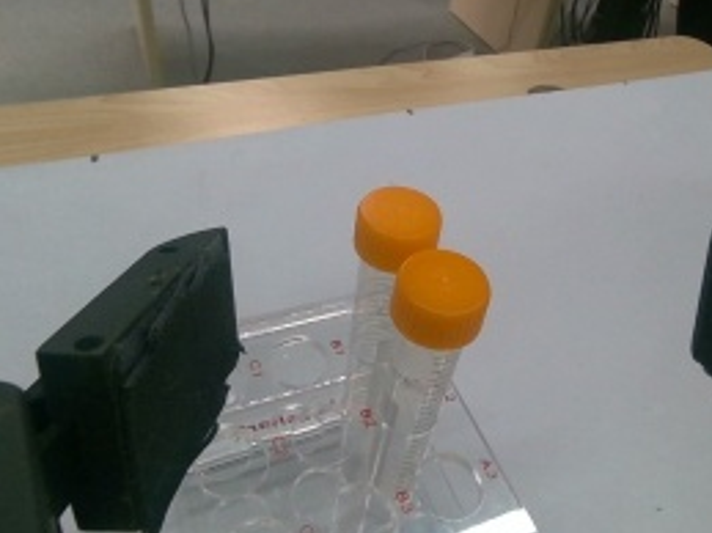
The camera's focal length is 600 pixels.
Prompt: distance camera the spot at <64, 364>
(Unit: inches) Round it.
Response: Approx. 3 in.

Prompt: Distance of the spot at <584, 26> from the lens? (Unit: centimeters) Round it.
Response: Approx. 169 cm.

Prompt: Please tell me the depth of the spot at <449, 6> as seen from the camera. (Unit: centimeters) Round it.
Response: Approx. 234 cm.

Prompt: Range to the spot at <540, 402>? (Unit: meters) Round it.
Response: Approx. 0.25 m.

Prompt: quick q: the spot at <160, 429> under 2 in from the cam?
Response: No.

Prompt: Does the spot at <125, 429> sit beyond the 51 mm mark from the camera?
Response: Yes.

